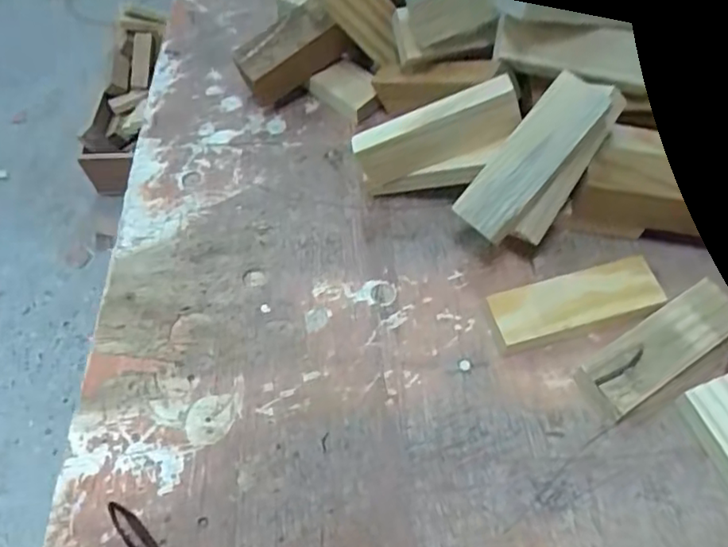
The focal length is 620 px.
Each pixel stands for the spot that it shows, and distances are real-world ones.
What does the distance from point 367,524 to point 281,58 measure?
15.34 inches

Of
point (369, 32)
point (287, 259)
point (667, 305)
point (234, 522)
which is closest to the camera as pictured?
point (234, 522)

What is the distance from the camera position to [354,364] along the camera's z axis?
0.454 m

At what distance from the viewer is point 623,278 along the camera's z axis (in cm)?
46.5

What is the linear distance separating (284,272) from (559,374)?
0.733 ft

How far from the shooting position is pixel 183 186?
21.51 inches

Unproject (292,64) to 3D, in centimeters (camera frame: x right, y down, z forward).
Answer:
(-6.5, -18.8, 55.9)

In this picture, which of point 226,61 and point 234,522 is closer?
point 234,522

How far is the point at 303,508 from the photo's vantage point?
405 millimetres

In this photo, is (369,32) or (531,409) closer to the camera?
(531,409)

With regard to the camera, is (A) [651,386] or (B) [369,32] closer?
(A) [651,386]

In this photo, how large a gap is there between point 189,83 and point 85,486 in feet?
1.298

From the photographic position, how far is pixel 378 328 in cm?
46.9

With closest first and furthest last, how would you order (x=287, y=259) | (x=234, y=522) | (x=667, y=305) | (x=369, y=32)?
(x=234, y=522)
(x=667, y=305)
(x=287, y=259)
(x=369, y=32)

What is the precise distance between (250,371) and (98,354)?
11.7cm

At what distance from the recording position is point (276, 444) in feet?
1.398

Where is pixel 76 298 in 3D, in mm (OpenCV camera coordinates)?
(-617, 54, 1333)

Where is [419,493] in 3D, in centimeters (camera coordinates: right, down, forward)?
(3.6, 14.4, 40.6)

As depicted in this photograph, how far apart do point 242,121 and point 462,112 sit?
8.72 inches

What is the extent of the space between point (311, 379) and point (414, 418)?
0.079 meters

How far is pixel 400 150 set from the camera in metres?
0.489

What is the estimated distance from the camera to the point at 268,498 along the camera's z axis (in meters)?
0.409

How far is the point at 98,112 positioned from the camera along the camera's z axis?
5.171 feet
